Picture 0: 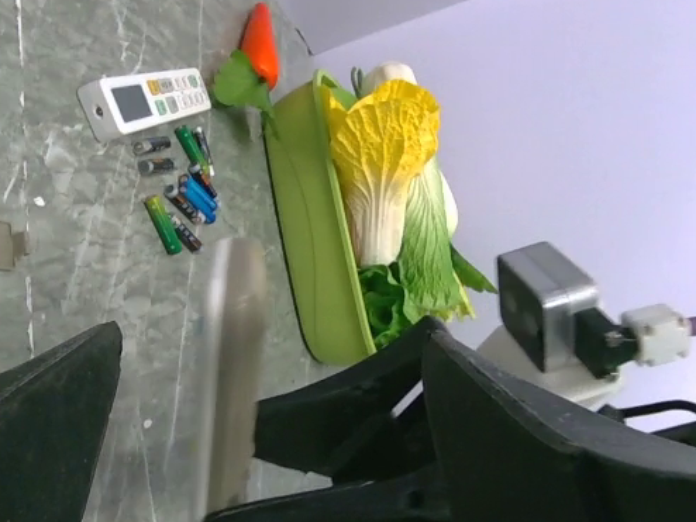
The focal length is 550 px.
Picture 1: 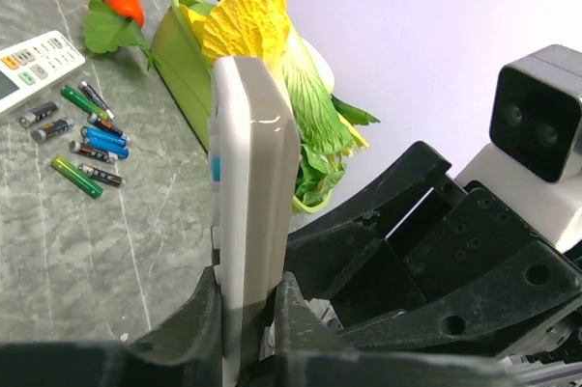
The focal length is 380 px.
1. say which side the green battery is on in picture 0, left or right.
left
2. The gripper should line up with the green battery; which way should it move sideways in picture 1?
left
